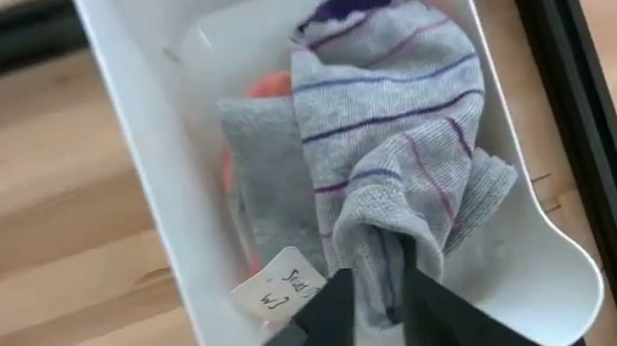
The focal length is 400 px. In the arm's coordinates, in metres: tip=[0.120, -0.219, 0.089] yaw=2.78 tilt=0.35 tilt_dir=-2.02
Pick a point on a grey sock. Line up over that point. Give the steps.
Grey sock: at (388, 80)
Going straight down, the gripper lands at: (370, 265)
Error right in the picture ≈ 0.008 m
Error up in the picture ≈ 0.075 m
Picture right, in the arm's axes = (cos(yaw), sin(yaw)) = (cos(2.78), sin(2.78)) = (-0.935, 0.354)
Picture up, in the arm's axes = (-sin(yaw), cos(yaw)) = (-0.354, -0.935)
Move = error right × picture right + error up × picture up = 0.008 × (-0.935, 0.354) + 0.075 × (-0.354, -0.935) = (-0.034, -0.067) m
Goal = tip + move = (0.120, -0.219) + (-0.034, -0.067) = (0.086, -0.286) m
Length of the move = √((-0.034)² + (-0.067)²) = 0.075 m
Lined up to begin with (within 0.02 m)? 0.075 ≥ 0.02, so no
